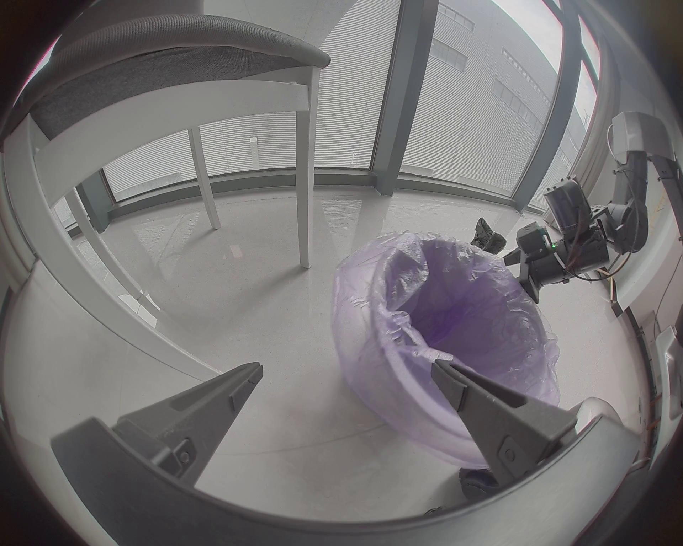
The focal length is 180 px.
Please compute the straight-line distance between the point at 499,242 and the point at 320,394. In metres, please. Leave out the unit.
0.603
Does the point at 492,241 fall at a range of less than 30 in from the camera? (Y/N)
Y
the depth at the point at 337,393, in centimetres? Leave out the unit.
29.8
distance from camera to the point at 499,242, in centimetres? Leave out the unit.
43.5
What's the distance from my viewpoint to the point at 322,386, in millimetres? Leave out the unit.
305
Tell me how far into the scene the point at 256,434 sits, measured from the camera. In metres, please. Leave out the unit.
0.228
